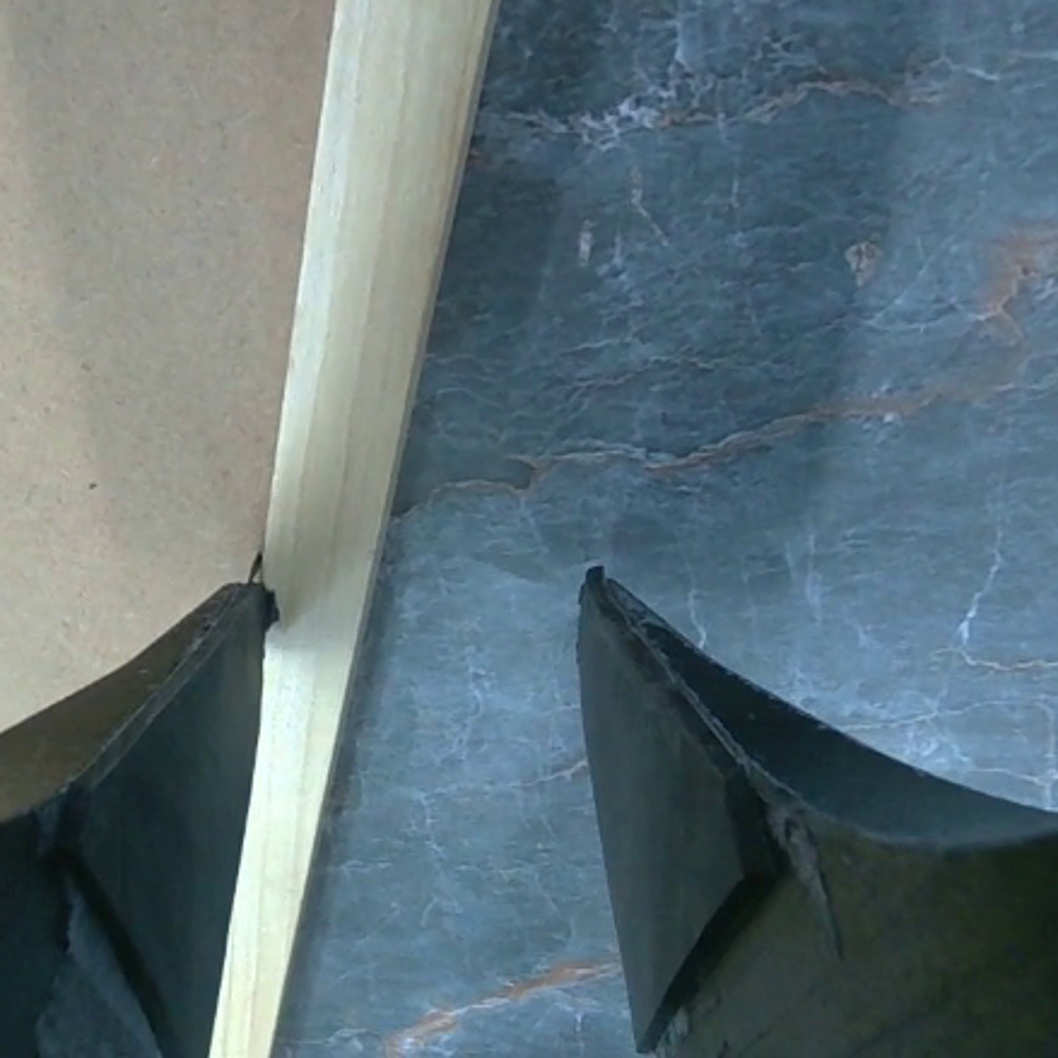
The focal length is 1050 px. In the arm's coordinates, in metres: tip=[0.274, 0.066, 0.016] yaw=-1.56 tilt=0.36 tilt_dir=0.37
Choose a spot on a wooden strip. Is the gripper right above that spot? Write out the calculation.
Wooden strip: at (319, 562)
Where the gripper would land: (430, 552)
Error right in the image ≈ -0.017 m
Error up in the image ≈ -0.002 m
Image right, in the arm's axes = (cos(yaw), sin(yaw)) = (cos(-1.56), sin(-1.56)) = (0.011, -1.000)
Image up, in the arm's axes = (-sin(yaw), cos(yaw)) = (1.000, 0.011)
Move = error right × image right + error up × image up = -0.017 × (0.011, -1.000) + (-0.002) × (1.000, 0.011) = (-0.002, 0.017) m
New position = tip + move = (0.274, 0.066) + (-0.002, 0.017) = (0.272, 0.083) m
Distance to move = √((-0.002)² + 0.017²) = 0.017 m
Lined up (within 0.02 m)? 0.017 < 0.02, so yes
